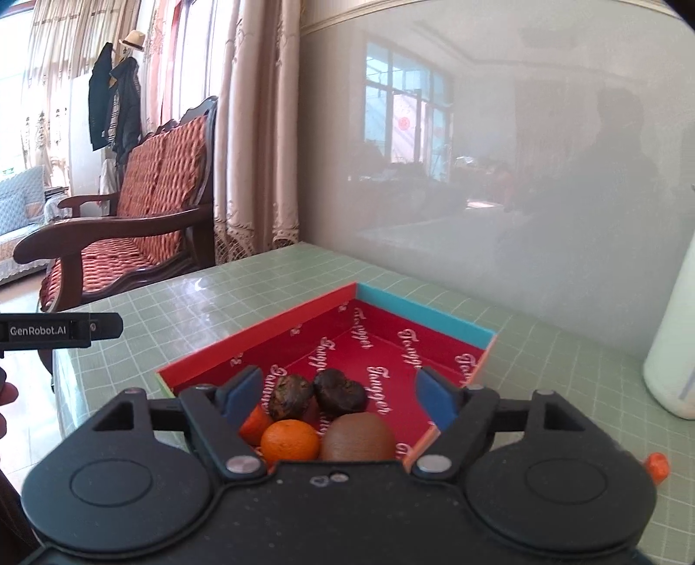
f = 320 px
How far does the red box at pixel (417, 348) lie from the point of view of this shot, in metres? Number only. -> 0.337
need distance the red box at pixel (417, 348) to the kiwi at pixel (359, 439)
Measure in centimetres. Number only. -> 17.1
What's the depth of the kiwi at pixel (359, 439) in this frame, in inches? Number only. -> 7.2
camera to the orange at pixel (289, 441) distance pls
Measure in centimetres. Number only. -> 18.8
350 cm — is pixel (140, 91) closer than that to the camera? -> Yes
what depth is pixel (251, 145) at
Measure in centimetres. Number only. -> 64.7
